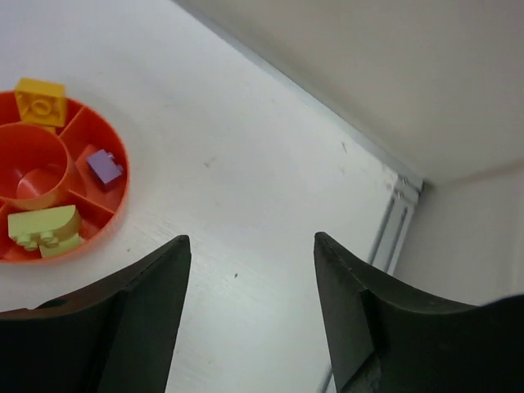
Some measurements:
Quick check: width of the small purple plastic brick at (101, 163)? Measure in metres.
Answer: 0.021
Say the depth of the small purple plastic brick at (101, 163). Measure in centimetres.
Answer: 31.5
